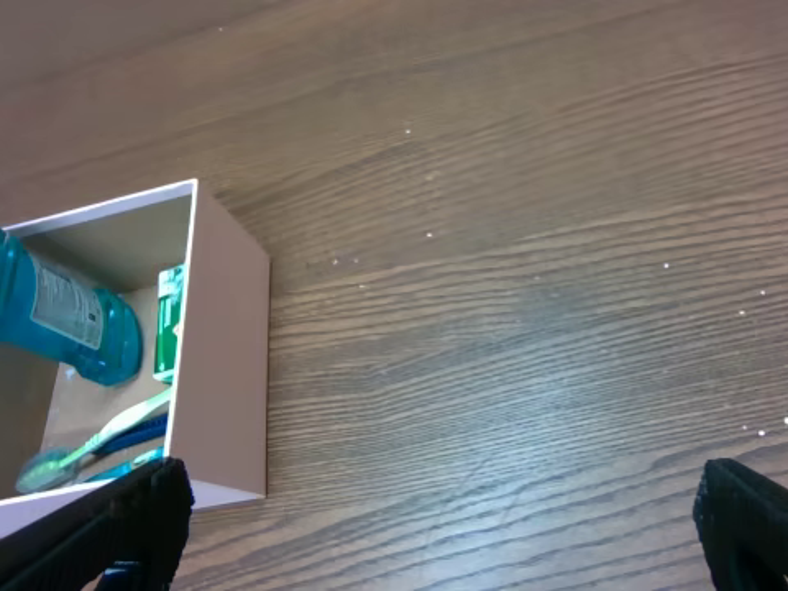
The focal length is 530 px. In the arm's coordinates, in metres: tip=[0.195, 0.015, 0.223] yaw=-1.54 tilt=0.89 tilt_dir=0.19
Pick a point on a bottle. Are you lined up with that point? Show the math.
Bottle: pixel (10, 301)
Going straight down, the gripper lands at: (515, 532)
Offset right in the image ≈ -0.282 m
Offset up in the image ≈ 0.120 m
Image right, in the arm's axes = (cos(yaw), sin(yaw)) = (cos(-1.54), sin(-1.54)) = (0.031, -1.000)
Image up, in the arm's axes = (-sin(yaw), cos(yaw)) = (1.000, 0.031)
Move = offset right * image right + offset up * image up = -0.282 * (0.031, -1.000) + 0.120 * (1.000, 0.031) = (0.111, 0.286) m
Goal = tip + move = (0.195, 0.015) + (0.111, 0.286) = (0.306, 0.301) m
Distance to move = sqrt(0.111^2 + 0.286^2) = 0.307 m
Lined up (within 0.02 m)? 0.307 >= 0.02, so no
